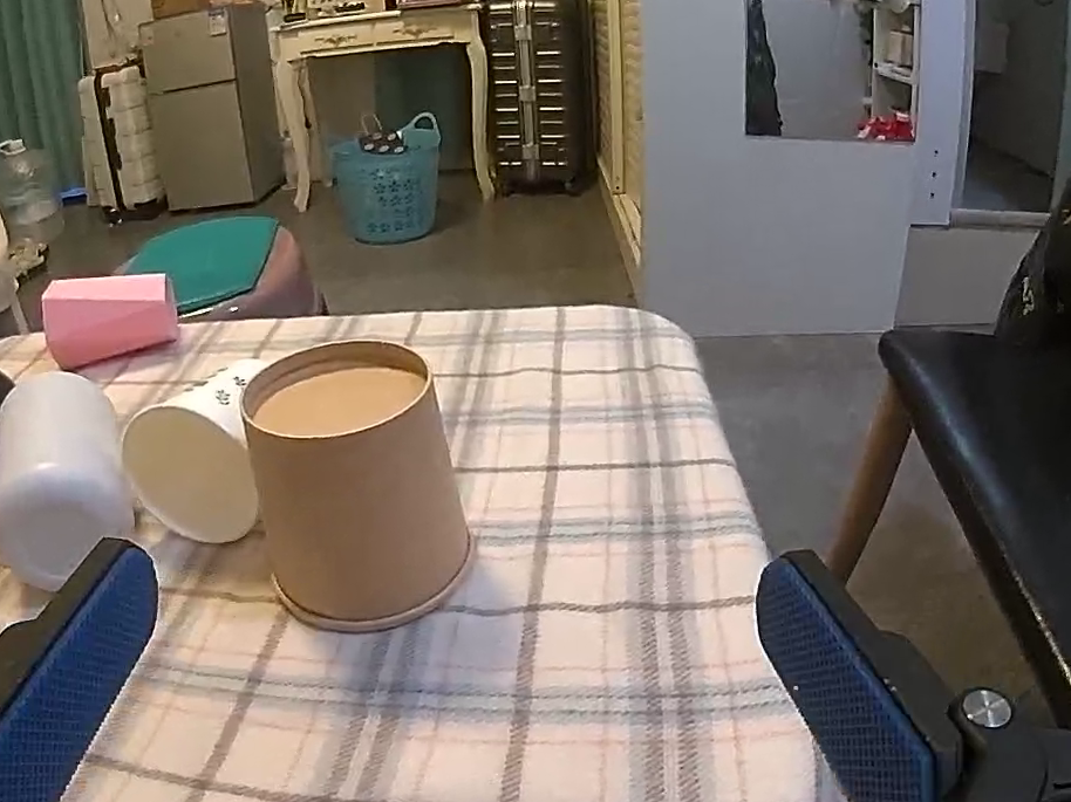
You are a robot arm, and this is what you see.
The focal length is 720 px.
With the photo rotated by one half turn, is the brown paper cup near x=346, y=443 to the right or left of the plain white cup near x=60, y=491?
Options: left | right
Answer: left
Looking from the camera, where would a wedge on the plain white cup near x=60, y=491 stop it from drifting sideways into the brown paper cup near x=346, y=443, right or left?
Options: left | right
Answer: right
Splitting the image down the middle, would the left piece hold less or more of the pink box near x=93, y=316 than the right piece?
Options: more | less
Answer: more
